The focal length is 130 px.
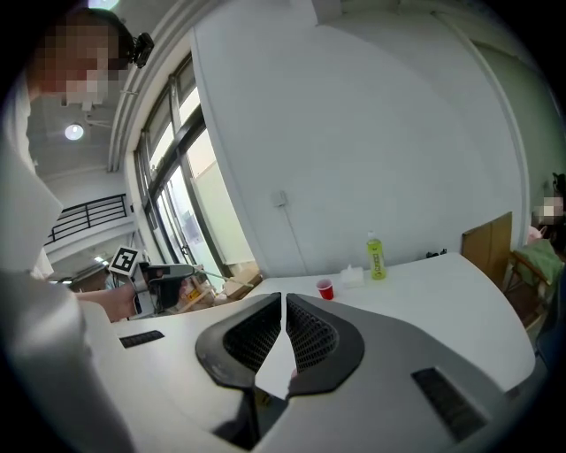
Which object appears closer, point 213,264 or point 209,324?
point 209,324

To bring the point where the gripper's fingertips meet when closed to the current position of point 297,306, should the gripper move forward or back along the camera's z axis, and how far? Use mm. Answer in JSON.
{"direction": "back", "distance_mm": 20}

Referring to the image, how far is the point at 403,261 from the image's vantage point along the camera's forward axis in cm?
59.9

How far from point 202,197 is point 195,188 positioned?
20.0 cm

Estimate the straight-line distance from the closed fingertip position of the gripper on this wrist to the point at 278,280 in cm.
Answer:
79.8

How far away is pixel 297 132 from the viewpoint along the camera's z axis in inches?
25.65

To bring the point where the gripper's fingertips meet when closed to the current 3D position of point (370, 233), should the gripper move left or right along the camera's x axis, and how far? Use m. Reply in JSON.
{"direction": "right", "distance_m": 0.347}

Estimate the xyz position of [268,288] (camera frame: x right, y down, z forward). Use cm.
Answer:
(-9.6, 37.5, 78.3)

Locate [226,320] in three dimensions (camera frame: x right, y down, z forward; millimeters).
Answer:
(-33, 54, 65)

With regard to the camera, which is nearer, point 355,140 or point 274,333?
point 274,333

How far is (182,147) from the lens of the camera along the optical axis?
1386mm

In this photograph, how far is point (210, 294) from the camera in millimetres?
1402

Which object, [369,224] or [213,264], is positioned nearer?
[369,224]

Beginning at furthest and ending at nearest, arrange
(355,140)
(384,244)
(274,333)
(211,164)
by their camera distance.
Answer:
(211,164) > (384,244) > (355,140) > (274,333)

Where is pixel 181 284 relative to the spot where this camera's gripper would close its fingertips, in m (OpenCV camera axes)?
(-0.248, 0.088, 0.166)

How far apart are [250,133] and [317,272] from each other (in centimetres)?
100.7

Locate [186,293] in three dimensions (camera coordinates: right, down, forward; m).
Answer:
(-1.038, 0.692, 1.155)

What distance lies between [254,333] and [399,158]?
2.732 ft

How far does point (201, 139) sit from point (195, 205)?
82.9 cm

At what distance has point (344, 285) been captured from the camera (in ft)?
1.728

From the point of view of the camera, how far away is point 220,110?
77.8 cm

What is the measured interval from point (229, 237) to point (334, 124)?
4.630 feet

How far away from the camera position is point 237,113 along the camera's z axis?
2.436ft

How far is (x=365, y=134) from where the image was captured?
528 mm

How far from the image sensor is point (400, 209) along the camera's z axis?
21.86 inches

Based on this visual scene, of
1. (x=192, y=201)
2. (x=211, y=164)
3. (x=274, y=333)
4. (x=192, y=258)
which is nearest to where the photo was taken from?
(x=274, y=333)

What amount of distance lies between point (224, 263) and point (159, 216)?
203.8cm
